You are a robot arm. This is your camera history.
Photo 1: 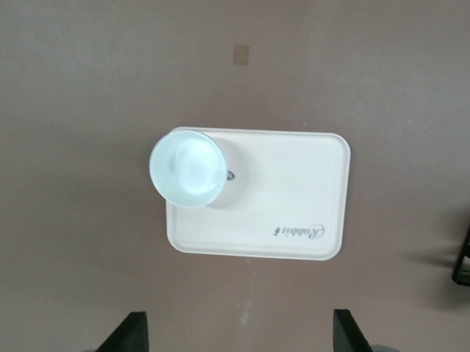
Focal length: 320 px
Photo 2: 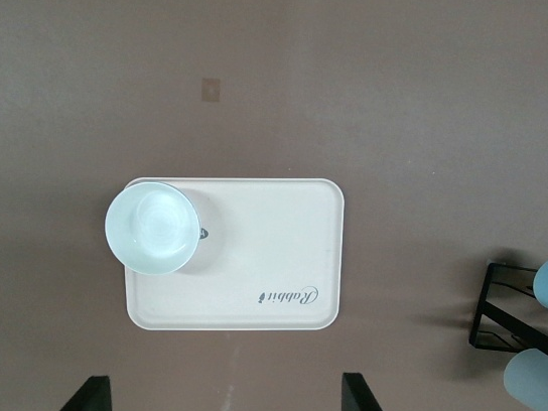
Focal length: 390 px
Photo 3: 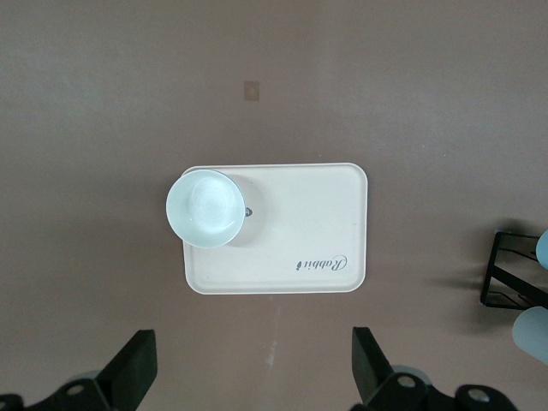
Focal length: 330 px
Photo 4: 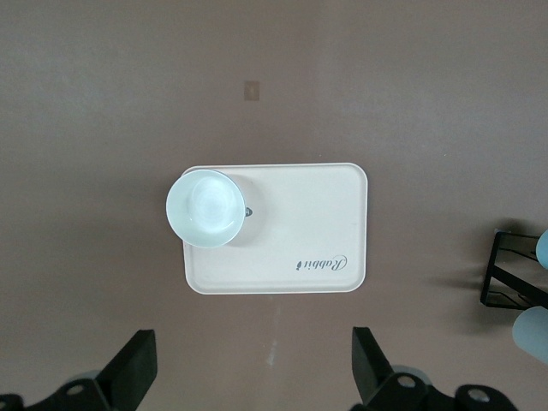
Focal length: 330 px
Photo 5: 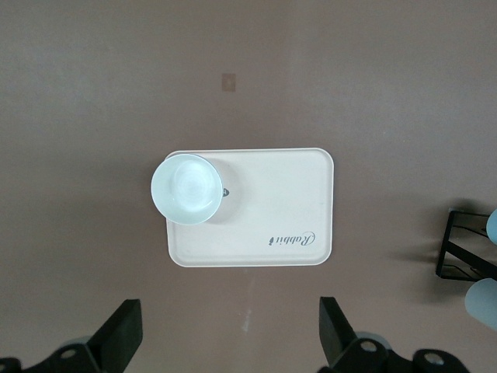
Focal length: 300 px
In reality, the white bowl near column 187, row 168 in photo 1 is 12 cm wide.
